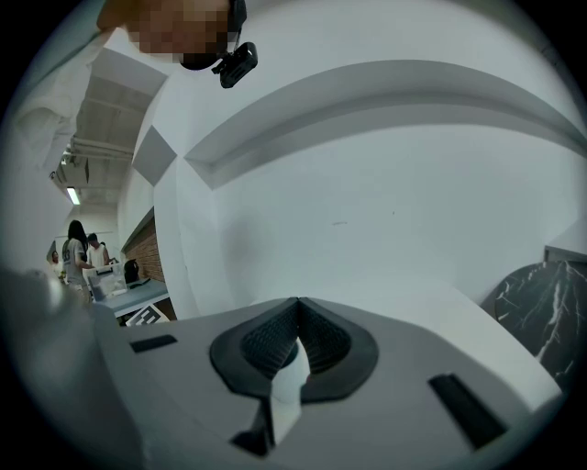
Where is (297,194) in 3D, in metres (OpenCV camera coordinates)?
(0.004, -0.140, 0.487)

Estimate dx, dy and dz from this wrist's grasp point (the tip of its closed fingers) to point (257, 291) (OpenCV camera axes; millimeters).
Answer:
(-173, 216, 491)

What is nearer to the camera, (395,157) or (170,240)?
(395,157)

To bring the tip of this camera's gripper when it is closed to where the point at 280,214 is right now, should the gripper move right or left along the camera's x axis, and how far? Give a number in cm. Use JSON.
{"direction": "left", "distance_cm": 5.4}

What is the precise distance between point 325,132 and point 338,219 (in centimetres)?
31.8

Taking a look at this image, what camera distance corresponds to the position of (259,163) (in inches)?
21.00

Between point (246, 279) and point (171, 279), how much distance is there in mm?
431

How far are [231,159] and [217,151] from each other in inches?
3.08

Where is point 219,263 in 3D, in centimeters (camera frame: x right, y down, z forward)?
(-38.8, 15.6, 64.0)

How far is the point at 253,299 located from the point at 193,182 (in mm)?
638

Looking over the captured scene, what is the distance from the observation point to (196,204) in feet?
1.86

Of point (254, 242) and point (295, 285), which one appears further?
point (254, 242)

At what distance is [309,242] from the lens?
488 mm

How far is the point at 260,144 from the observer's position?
1.716 feet

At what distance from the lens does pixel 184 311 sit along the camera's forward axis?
0.56 metres

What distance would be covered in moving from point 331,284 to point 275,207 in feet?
1.15

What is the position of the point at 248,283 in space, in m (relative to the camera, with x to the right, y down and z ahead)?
(-0.228, 0.236, 0.614)

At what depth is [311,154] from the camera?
17.89 inches

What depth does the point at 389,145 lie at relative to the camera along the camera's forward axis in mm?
358

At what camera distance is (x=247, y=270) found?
1.989 feet

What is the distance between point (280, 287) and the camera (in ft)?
1.80

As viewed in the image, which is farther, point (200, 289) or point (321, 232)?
point (200, 289)

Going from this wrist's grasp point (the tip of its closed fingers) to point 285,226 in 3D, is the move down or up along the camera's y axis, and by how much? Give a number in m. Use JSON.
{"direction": "up", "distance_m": 0.079}

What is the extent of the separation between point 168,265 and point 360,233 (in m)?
0.92

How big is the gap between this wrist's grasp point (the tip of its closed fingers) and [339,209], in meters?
0.39
